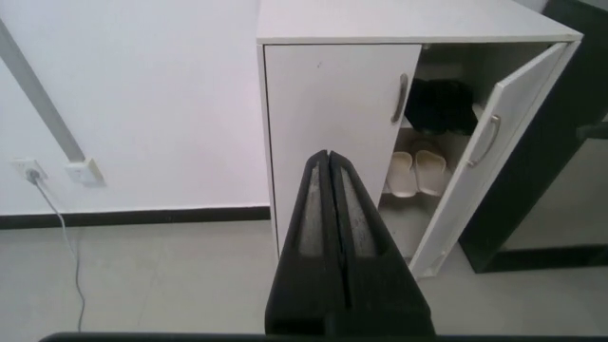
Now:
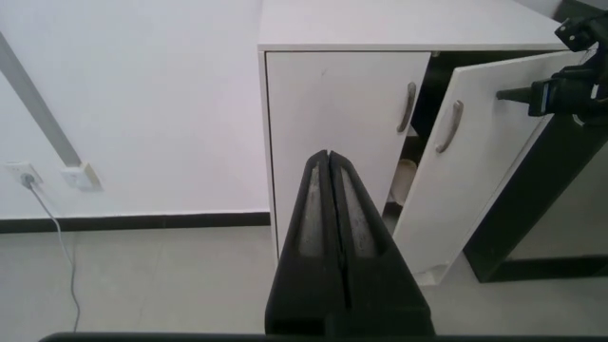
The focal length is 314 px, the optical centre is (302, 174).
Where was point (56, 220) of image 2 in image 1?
[61, 216]
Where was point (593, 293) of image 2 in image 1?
[586, 282]
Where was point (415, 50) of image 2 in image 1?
[407, 43]
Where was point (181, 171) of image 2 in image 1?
[183, 166]
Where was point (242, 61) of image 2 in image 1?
[242, 57]
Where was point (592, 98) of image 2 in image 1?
moved
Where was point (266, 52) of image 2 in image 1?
[264, 45]
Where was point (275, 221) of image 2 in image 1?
[275, 216]
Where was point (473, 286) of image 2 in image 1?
[469, 276]
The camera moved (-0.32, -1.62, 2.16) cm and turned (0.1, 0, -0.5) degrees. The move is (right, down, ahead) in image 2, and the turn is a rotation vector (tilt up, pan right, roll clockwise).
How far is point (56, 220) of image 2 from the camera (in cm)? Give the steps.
Same point in image 1: (61, 216)
Lens distortion: small
With the camera's turn undone = (61, 216) rotated by (-0.1, 0, 0.5) degrees = (61, 214)
Shift in y = 214 − 220 = -6 px, too small to triangulate
Depth ≈ 106.5 cm
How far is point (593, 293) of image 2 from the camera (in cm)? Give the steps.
Same point in image 1: (586, 282)
Lens distortion: small
With the camera's turn undone = (586, 282) rotated by (-0.1, 0, 0.5) degrees = (585, 285)
Shift in x = 585 − 593 = -8 px, too small to triangulate
Depth ≈ 104.7 cm
